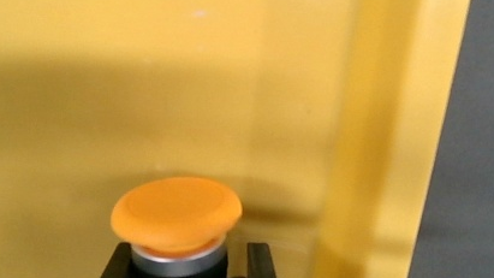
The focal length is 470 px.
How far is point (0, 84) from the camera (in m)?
0.164
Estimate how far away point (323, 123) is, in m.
0.168
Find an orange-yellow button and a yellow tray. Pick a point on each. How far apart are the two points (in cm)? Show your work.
Orange-yellow button: at (171, 217), depth ≈ 12.9 cm
Yellow tray: at (78, 12), depth ≈ 15.9 cm
Offset across the image ≈ 7.2 cm
Depth offset = 15.9 - 12.9 = 3.0 cm
Straight-line distance = √(offset across the image² + depth offset²) = √(7.2² + 3.0²) = 7.8 cm
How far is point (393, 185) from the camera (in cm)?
15.0
